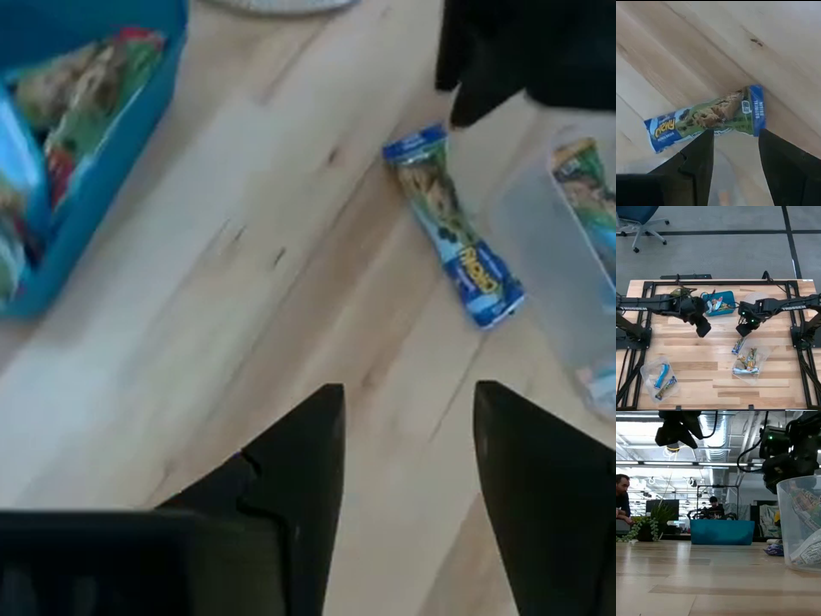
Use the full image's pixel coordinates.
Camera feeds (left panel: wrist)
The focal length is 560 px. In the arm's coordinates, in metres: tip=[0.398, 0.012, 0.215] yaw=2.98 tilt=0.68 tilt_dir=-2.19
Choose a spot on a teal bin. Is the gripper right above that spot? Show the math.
Teal bin: pixel (114, 163)
Spot straight below the gripper: (253, 441)
Offset right in the picture ~ -0.083 m
Offset up in the picture ~ 0.134 m
Picture right, in the arm's axes = (cos(yaw), sin(yaw)) = (cos(2.98), sin(2.98)) = (-0.987, 0.161)
Picture up, in the arm's axes = (-sin(yaw), cos(yaw)) = (-0.161, -0.987)
Move = offset right * picture right + offset up * picture up = -0.083 * (-0.987, 0.161) + 0.134 * (-0.161, -0.987) = (0.060, -0.146) m
Target = tip + move = (0.398, 0.012) + (0.060, -0.146) = (0.458, -0.134) m
Length of the move = sqrt(0.060**2 + (-0.146)**2) = 0.158 m
Lined up (within 0.02 m)? 0.158 >= 0.02, so no
